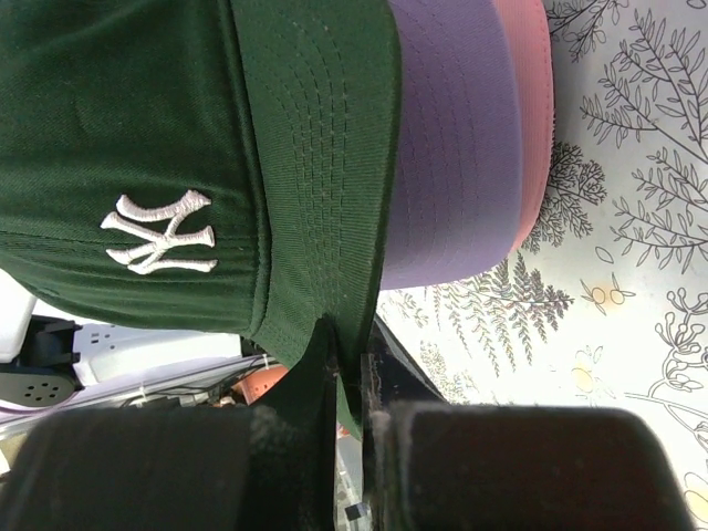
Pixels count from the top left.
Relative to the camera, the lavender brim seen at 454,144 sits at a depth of 0.14 meters.
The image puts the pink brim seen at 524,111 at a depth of 0.14 meters.
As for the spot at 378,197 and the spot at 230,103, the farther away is the spot at 230,103.
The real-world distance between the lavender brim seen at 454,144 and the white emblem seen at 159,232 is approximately 0.10 meters.
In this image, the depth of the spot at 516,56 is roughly 0.14 meters.
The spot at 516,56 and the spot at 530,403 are 0.18 meters apart.
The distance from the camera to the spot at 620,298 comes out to 0.16 meters.
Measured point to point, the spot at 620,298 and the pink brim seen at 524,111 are 0.08 meters apart.
